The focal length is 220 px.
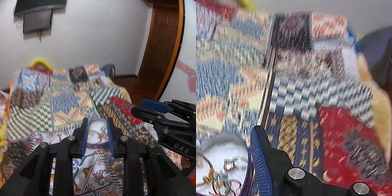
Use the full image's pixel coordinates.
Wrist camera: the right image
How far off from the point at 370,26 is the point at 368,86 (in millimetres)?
1120

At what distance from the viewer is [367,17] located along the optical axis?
4.654 feet

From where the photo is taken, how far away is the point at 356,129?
0.372 meters

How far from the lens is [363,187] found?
80mm

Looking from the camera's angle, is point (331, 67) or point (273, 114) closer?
point (273, 114)

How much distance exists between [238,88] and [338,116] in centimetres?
18.3

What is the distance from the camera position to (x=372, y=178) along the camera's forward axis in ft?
0.946

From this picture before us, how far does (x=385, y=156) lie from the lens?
369 millimetres

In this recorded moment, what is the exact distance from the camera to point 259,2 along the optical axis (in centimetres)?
133.4

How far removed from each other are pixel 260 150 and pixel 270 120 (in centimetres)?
23.8

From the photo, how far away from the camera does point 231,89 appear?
1.172ft

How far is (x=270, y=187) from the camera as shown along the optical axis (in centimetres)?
8.0

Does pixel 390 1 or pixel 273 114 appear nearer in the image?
pixel 273 114

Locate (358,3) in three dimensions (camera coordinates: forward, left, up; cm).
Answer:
(135.1, -47.6, 60.2)

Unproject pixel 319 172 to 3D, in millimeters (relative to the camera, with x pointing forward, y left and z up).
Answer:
(276, -38, -96)

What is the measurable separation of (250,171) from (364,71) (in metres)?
0.499

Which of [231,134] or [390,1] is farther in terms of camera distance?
[390,1]

